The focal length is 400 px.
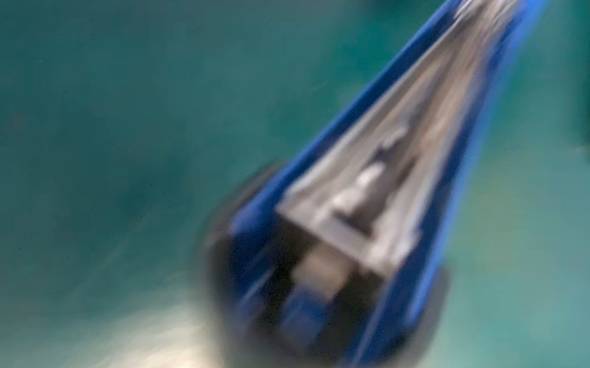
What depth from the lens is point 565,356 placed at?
238mm

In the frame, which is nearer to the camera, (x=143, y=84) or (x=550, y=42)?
(x=143, y=84)

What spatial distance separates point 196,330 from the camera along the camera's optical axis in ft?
0.539

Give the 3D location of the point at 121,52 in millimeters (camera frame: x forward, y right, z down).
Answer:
(153, -63, -45)

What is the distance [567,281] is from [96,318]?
256 mm

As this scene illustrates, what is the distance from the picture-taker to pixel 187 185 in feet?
0.531

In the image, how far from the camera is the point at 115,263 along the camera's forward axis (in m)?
0.154

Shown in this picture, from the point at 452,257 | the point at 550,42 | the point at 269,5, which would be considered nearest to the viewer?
the point at 269,5

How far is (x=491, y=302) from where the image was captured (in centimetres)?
21.6

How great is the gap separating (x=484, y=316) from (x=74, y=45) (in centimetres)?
22.5

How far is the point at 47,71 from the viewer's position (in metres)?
0.146

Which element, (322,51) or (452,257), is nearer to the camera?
(322,51)

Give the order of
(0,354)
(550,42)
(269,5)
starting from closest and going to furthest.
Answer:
1. (0,354)
2. (269,5)
3. (550,42)

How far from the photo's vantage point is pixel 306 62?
176 millimetres

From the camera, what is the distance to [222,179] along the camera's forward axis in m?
0.166

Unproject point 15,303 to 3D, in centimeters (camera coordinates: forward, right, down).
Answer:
(14.5, -9.3, 3.7)

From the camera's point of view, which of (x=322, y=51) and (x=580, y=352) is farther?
(x=580, y=352)

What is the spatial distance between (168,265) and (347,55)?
4.47 inches

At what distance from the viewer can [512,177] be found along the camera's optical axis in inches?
8.63

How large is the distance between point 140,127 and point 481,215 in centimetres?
17.4

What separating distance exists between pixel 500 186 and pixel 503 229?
2.3 cm

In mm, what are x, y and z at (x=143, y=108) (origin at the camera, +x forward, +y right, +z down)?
(156, -56, -26)

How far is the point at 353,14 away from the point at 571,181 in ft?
0.563
